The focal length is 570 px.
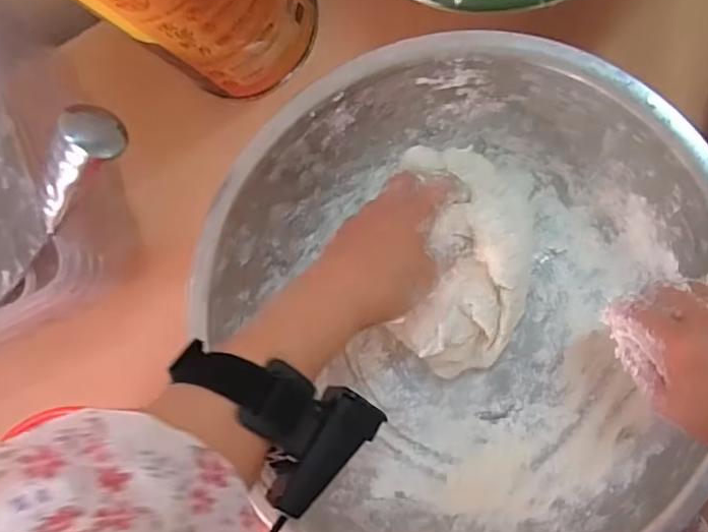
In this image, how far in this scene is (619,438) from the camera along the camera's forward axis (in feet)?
1.220

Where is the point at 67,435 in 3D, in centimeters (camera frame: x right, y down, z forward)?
(-10.9, 6.7, 23.9)

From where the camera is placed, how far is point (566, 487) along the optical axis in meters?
0.375

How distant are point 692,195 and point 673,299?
0.240 feet

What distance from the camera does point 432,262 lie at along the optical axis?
1.123 feet

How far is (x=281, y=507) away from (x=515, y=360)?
212 mm

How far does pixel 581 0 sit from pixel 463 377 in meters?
0.302

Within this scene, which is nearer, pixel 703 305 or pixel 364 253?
pixel 703 305

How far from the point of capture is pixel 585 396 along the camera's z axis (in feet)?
1.315

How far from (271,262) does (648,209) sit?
0.267m

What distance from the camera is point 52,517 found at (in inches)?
8.99

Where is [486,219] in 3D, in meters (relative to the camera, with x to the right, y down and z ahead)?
(0.090, -0.031, 0.378)

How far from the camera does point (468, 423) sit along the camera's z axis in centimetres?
43.0

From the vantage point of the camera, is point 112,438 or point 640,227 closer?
point 112,438

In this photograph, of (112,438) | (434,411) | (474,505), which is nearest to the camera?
(112,438)

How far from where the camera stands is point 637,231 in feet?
1.242

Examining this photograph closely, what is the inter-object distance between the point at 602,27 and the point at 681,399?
0.304 meters

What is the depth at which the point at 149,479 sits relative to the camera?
234 millimetres

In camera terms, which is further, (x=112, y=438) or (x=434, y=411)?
(x=434, y=411)

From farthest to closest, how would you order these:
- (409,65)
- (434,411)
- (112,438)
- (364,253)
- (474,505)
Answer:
1. (434,411)
2. (474,505)
3. (409,65)
4. (364,253)
5. (112,438)

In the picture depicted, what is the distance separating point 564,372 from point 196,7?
349 mm

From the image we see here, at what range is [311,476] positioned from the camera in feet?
1.002

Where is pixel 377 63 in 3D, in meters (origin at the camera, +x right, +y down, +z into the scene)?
(0.018, -0.121, 0.367)
